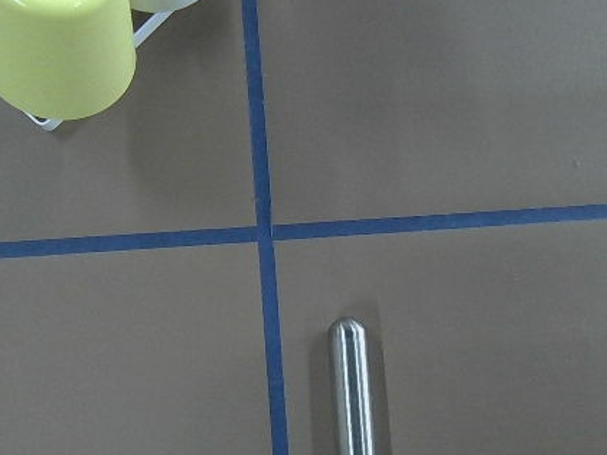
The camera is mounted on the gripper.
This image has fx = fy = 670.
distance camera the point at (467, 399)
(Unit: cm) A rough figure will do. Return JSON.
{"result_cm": 42}
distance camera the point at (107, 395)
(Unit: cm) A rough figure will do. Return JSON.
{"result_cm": 40}
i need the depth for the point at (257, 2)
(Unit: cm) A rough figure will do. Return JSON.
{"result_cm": 44}
